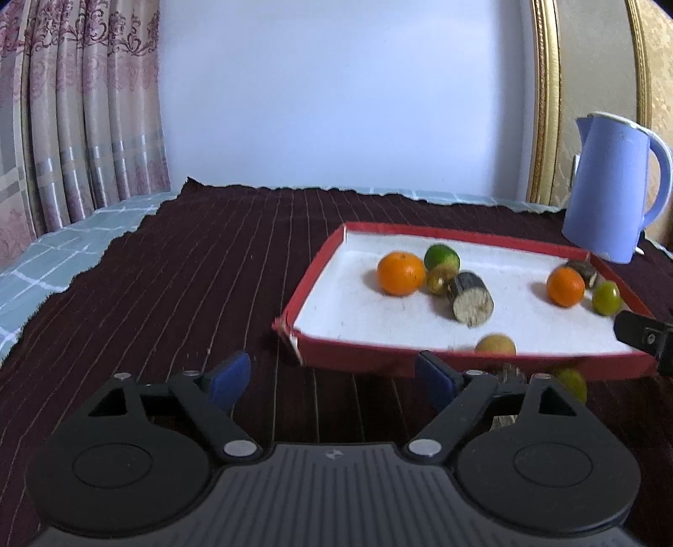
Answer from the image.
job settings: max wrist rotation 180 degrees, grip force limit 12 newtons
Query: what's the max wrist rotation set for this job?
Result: the max wrist rotation is 180 degrees.
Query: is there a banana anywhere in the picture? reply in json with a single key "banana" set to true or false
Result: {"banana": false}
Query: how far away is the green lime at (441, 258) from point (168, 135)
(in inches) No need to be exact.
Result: 42 inches.
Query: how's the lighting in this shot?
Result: fairly dim in the foreground, brighter on the back wall
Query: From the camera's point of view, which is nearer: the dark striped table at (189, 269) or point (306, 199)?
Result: The dark striped table at (189, 269).
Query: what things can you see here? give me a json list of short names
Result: ["oranges", "green round fruits", "brownish round fruits", "dark chunk with a pale cut end", "shallow tray", "pitcher", "striped cloth", "curtain", "gripper"]
